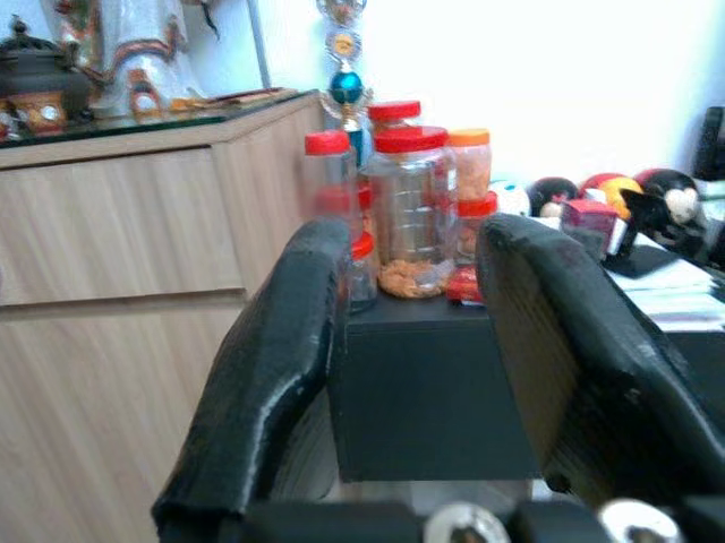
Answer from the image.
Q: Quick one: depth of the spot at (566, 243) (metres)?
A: Roughly 0.071 meters
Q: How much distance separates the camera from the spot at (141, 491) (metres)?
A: Roughly 0.658 meters
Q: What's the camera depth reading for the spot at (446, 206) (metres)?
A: Roughly 0.746 meters
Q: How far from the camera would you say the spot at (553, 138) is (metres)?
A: Roughly 0.946 meters
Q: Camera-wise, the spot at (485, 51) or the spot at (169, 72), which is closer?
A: The spot at (169, 72)
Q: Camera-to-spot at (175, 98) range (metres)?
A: Roughly 0.729 meters
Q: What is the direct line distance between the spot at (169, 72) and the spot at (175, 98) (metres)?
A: Roughly 0.054 meters
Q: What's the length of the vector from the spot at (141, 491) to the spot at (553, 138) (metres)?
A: Roughly 0.977 meters
